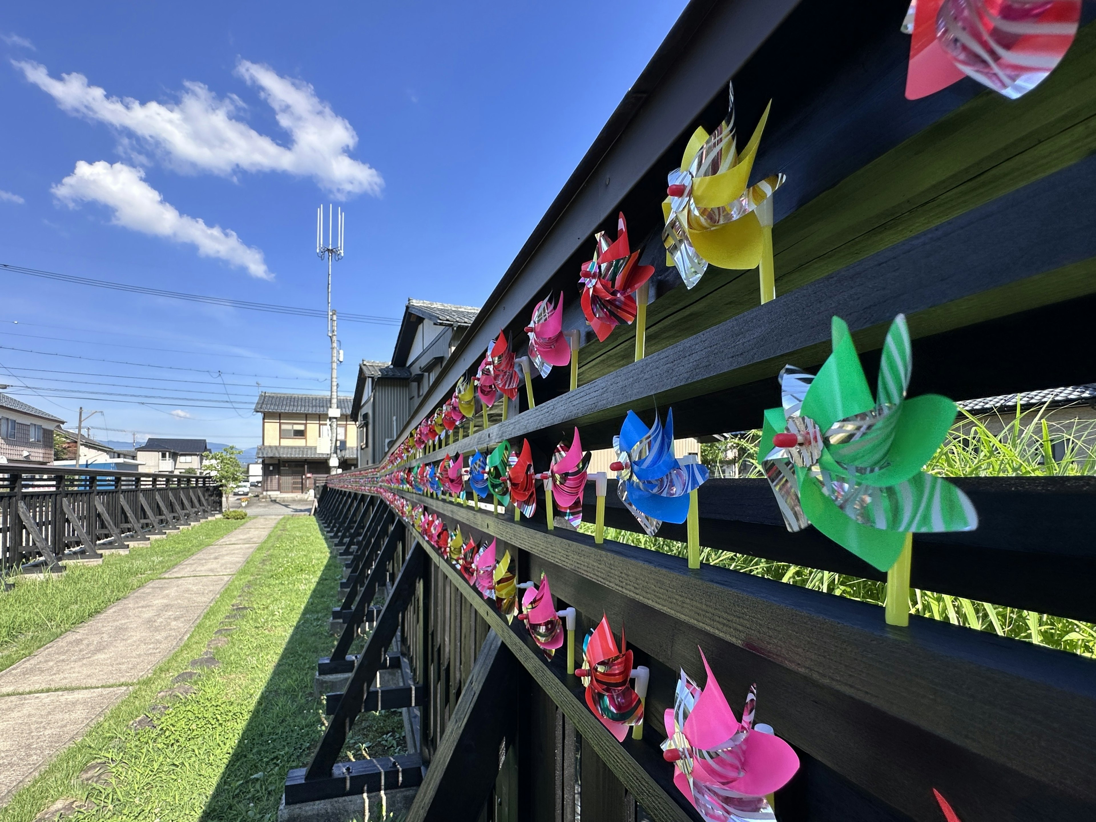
The breadth of the yellow plastic stick at (766, 251) is about 0.9 cm.
The real-world length of the red pinwheel at (609, 681) comes to approximately 13.7 cm.
From the lens, the pinwheel at (862, 453) is about 43.4 cm away.
